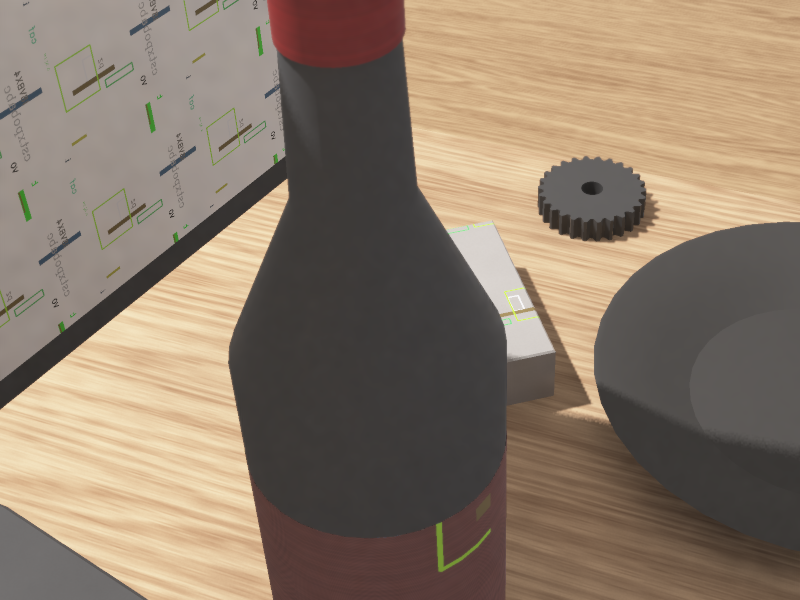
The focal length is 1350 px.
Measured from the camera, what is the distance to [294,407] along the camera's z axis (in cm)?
34.0

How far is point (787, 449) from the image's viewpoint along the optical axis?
56.8cm

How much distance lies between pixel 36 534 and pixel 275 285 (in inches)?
10.23

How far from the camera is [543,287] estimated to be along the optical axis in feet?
2.152

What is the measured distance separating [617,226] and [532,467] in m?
0.160

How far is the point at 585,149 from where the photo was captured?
2.035m

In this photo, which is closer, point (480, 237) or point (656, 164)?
point (480, 237)

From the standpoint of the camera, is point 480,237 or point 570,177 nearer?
point 480,237

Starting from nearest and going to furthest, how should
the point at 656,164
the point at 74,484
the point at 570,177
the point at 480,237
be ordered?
1. the point at 74,484
2. the point at 480,237
3. the point at 570,177
4. the point at 656,164

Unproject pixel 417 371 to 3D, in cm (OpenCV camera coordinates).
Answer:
(0.4, 1.8, 33.5)

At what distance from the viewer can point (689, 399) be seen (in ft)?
1.940

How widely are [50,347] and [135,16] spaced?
11.3 centimetres

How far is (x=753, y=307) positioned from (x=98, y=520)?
312mm

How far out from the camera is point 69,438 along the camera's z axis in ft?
1.962

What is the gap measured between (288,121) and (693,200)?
0.431 meters

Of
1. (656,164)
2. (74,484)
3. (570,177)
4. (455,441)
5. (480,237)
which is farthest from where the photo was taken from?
(656,164)

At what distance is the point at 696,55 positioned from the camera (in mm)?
2210

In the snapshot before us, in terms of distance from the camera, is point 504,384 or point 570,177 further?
point 570,177

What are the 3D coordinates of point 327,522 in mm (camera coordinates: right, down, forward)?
(-19, 60, 361)

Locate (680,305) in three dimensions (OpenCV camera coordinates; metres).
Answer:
(0.130, 0.003, 0.624)

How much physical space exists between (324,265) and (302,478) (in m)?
0.063

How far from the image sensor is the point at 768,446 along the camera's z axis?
57.0 cm

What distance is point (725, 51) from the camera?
2.214 m
